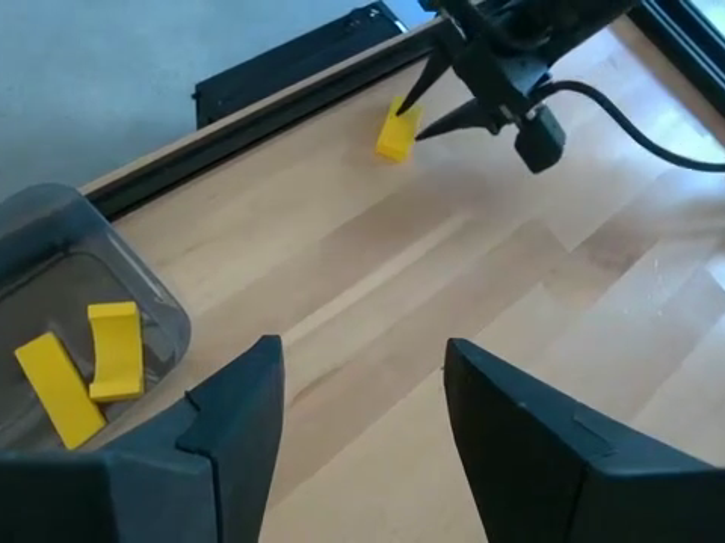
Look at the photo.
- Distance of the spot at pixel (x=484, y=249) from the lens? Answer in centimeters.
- 44.8 cm
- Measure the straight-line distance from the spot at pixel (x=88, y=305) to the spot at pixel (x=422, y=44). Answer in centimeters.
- 39.4 cm
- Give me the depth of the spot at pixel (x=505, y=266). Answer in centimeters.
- 44.9 cm
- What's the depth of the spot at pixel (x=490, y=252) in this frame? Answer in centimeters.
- 44.9 cm
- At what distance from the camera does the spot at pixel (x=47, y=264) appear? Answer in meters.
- 0.330 m
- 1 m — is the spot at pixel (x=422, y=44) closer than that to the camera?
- yes
